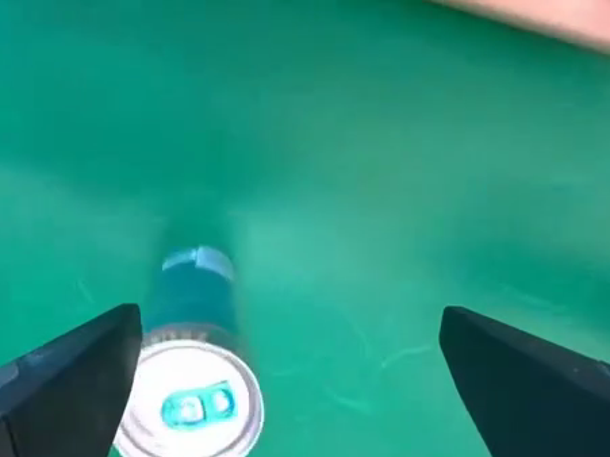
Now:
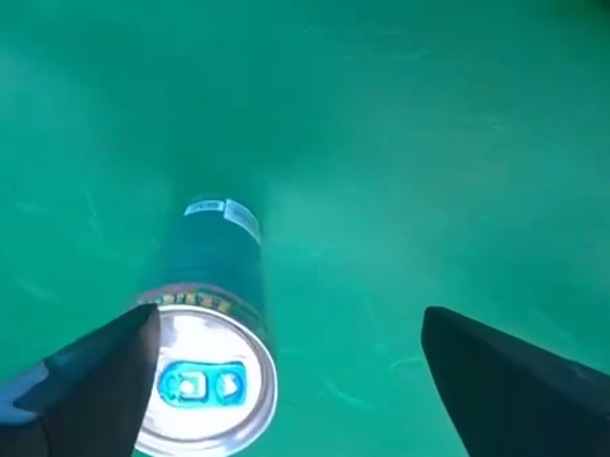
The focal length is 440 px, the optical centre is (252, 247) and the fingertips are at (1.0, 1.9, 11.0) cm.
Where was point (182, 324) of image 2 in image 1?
[170, 359]
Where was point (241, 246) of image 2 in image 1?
[215, 285]
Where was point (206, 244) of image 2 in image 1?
[183, 289]
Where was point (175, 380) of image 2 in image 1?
[175, 408]
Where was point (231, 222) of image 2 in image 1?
[203, 267]
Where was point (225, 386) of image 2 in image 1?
[218, 403]
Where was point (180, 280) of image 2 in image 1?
[164, 323]
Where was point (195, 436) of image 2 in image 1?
[199, 456]
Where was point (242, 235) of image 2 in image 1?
[215, 276]
